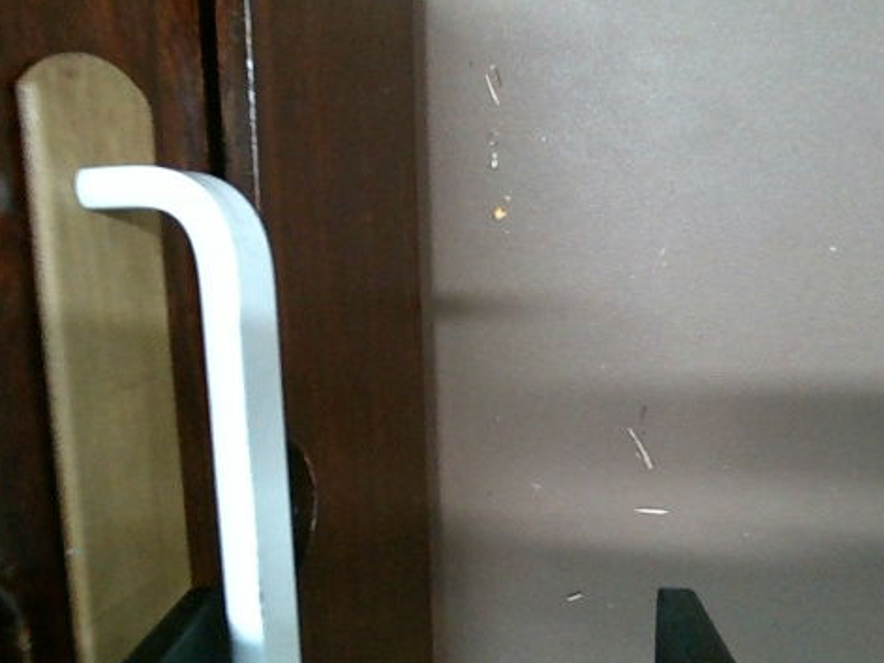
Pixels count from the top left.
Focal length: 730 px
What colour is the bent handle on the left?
White
What lateral offset do the fingertips have to make up to be aligned with the handle at (243, 438) in mm? Reply in plain English.
It comes to 33mm left.
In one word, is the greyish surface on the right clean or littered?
Littered
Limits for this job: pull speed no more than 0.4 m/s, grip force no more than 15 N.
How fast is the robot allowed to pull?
The robot may pull at up to 0.4 m/s.
In this camera frame, is the handle at (243, 438) above or below where the gripper is pointing, i.e. should it move up or down? Reply in plain English.
Shift up, then it points at the handle at (243, 438).
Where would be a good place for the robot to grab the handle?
Around its long straight bar
Measured only along the gripper's pointing direction, how far away from the fingertips is the spot at (325, 344) in mm? Reply in plain English.
It's 44mm.
